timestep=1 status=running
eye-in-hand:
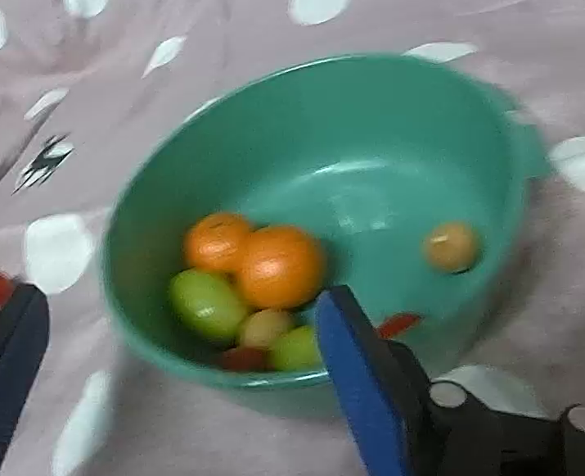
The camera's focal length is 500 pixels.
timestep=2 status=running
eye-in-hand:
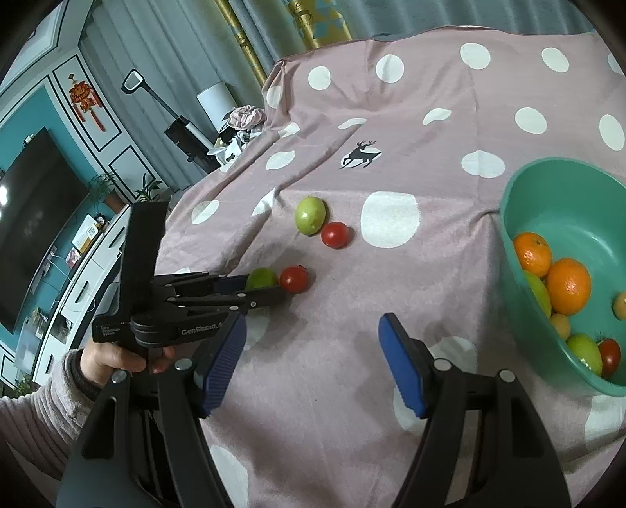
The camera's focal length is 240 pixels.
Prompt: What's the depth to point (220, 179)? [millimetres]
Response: 505

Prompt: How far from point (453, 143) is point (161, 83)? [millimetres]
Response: 1781

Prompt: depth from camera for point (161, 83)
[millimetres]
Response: 1059

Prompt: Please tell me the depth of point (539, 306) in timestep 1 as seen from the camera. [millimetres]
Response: 225

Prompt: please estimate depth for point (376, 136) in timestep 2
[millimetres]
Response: 403

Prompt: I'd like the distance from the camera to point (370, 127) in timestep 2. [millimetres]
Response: 441

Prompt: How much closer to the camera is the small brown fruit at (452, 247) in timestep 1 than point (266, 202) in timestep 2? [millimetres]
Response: 88

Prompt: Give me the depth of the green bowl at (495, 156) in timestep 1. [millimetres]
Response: 222

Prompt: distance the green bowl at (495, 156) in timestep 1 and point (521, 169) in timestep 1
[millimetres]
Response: 42

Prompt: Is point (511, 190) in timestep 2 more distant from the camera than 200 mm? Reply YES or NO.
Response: NO

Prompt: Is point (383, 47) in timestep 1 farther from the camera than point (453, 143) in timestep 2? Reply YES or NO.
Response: YES

